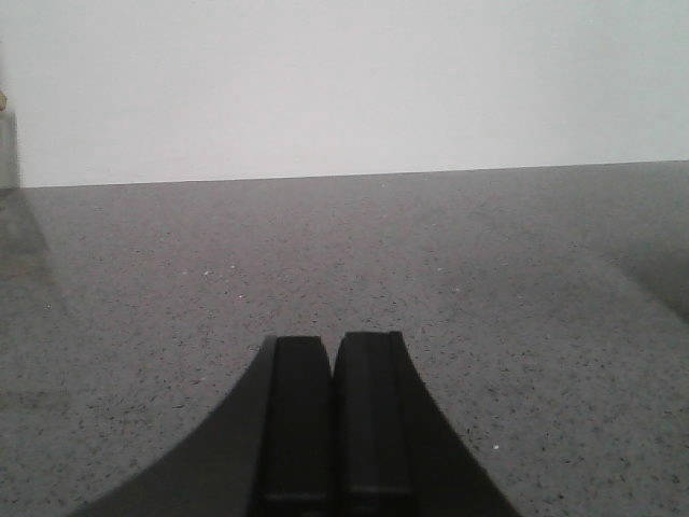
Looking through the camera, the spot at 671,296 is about 37.4 cm away.
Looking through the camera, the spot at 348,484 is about 7.0 cm away.
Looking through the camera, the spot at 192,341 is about 33.7 cm away.
